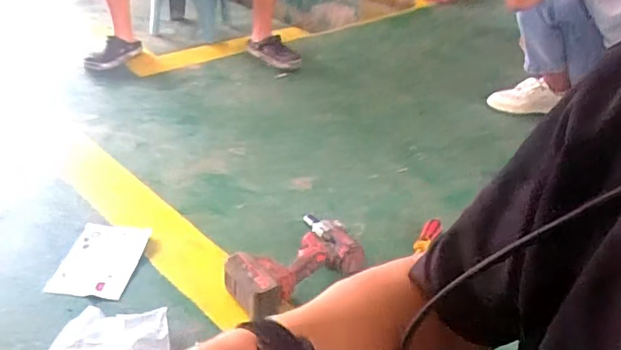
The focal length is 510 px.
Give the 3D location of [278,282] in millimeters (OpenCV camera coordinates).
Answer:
(-55, 187, 887)

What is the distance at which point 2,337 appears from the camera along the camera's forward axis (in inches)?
32.18

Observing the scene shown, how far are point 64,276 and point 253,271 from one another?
353 mm

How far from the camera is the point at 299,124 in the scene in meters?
1.516

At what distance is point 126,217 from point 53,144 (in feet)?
1.087

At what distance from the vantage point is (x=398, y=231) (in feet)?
3.679

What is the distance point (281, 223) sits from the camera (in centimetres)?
111.6

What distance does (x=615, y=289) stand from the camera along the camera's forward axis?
0.233m

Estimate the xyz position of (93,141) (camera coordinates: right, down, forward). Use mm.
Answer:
(-542, -82, 1275)

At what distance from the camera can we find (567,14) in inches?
54.68

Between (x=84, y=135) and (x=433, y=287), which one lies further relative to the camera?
(x=84, y=135)

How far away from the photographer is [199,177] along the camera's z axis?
1221mm

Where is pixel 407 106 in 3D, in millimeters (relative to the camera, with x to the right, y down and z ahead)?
(312, -222, 1663)

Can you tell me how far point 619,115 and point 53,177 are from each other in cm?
114.5

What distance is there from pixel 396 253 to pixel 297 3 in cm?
208.2

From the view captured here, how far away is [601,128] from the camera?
250mm

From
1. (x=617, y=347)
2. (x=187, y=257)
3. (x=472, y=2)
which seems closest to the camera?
(x=617, y=347)

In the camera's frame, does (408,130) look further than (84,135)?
Yes

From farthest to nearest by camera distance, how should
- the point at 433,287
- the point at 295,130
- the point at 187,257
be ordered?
the point at 295,130, the point at 187,257, the point at 433,287

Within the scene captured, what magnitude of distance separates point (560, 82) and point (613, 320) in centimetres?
153.8

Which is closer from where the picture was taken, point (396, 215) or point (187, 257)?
point (187, 257)

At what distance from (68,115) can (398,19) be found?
1613mm

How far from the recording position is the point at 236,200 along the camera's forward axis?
1.161 m
